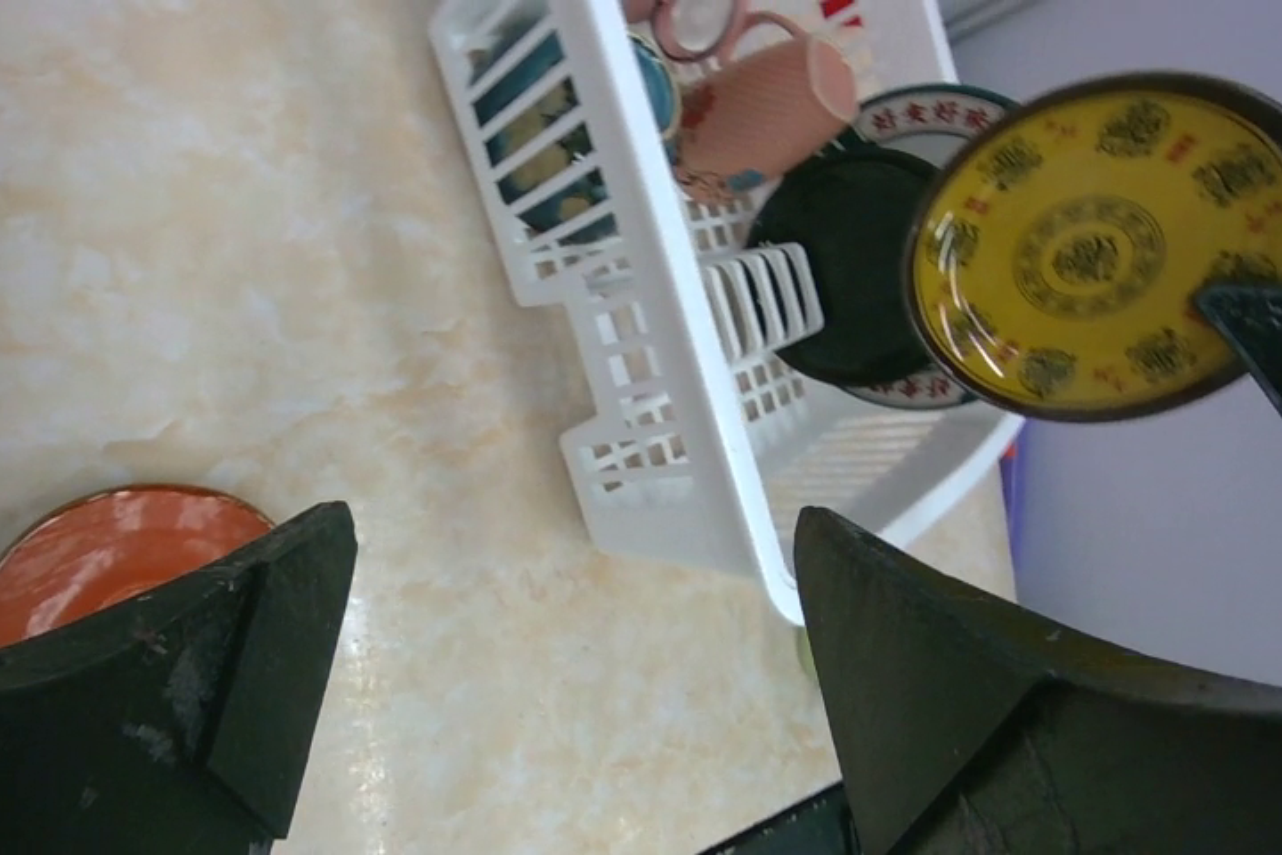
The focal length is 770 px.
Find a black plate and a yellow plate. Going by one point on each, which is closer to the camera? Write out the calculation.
Black plate: at (841, 209), depth ≈ 49.0 cm
Yellow plate: at (1124, 196), depth ≈ 31.6 cm
Compare the depths: 31.6 < 49.0
Closer to the camera: yellow plate
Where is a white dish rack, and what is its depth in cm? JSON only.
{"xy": [720, 444], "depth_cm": 29.8}
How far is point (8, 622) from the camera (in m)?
0.252
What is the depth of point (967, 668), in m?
0.083
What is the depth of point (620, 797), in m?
0.426
